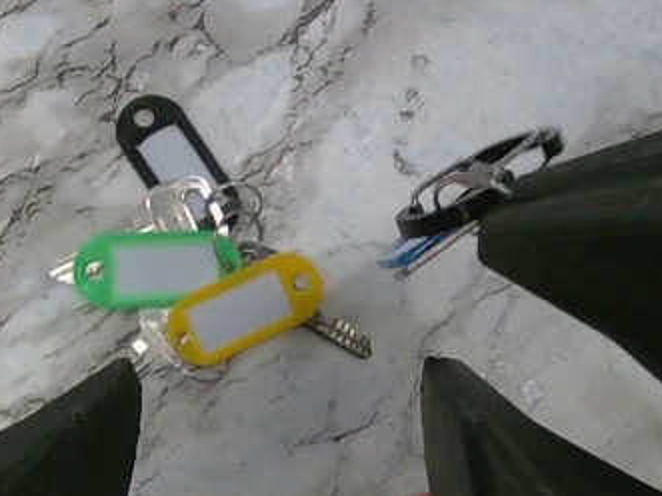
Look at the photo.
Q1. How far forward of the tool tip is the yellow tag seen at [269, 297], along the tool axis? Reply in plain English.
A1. The forward offset of the yellow tag seen at [269, 297] from the gripper's fingertips along the approach axis is 0.065 m.

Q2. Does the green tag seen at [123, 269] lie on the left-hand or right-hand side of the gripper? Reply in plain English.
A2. The side of the gripper that the green tag seen at [123, 269] is on is the left.

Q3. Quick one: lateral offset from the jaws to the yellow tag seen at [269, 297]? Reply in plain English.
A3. The left/right gap between the gripper fingers and the yellow tag seen at [269, 297] measures 0.007 m left.

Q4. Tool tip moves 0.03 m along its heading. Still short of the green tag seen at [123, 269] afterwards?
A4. yes

